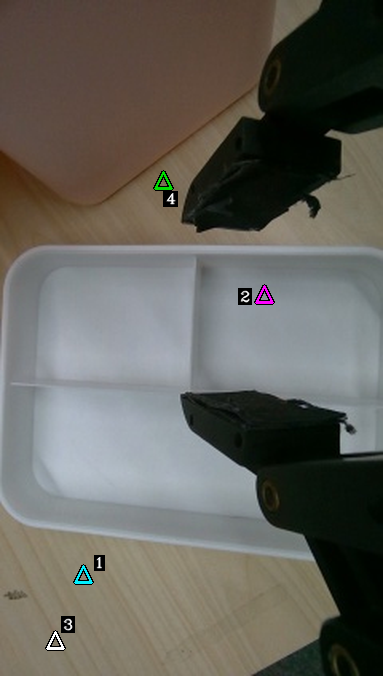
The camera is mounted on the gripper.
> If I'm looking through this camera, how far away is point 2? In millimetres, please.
202mm, roughly.
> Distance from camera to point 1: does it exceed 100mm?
Yes
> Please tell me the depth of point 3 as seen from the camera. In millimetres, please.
About 217mm from the camera.
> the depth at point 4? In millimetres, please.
I'd say 211mm.
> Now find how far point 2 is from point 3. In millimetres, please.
Just about 252mm.
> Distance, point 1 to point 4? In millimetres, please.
Roughly 250mm.
